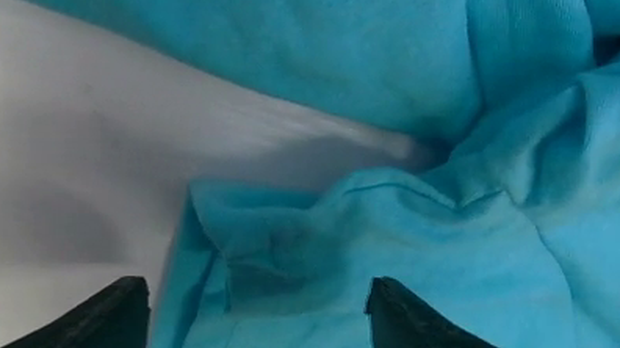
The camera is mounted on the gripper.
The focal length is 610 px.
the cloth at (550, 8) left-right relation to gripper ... Right
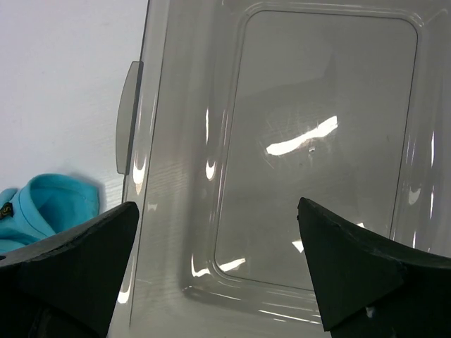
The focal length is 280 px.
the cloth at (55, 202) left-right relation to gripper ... Left
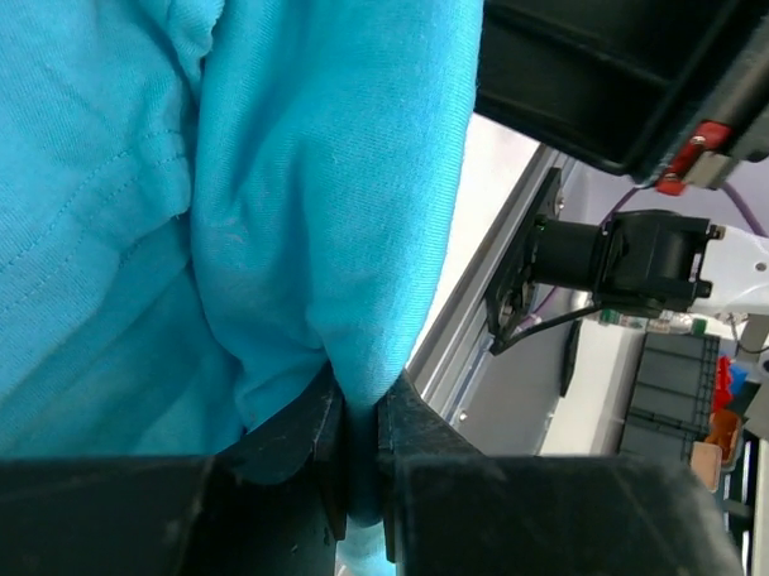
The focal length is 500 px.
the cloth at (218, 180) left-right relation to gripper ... Left
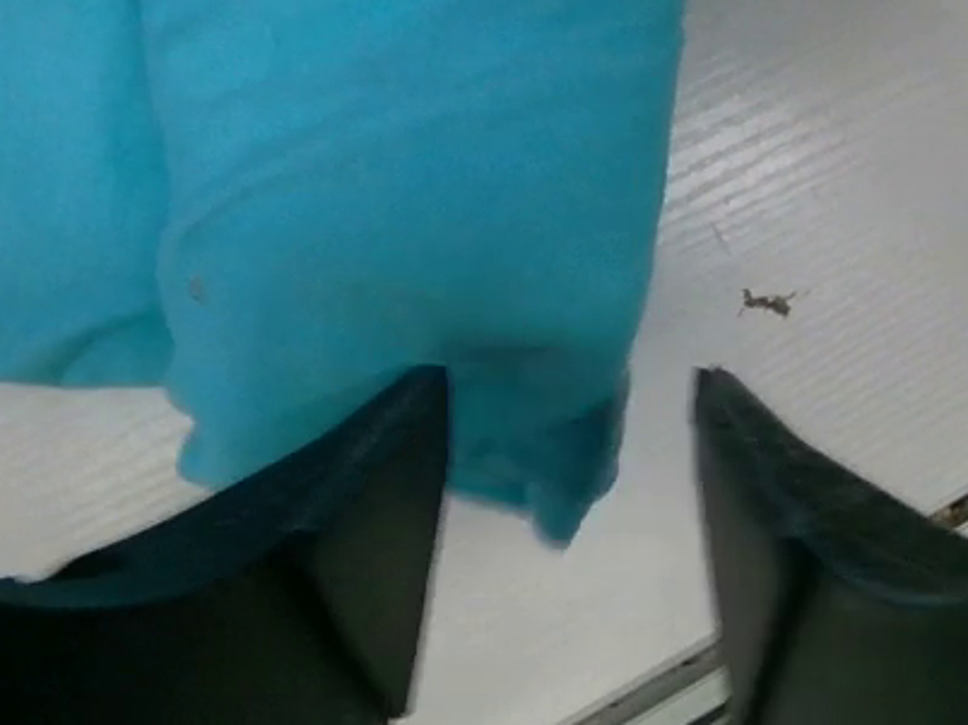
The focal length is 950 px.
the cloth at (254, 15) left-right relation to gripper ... Left
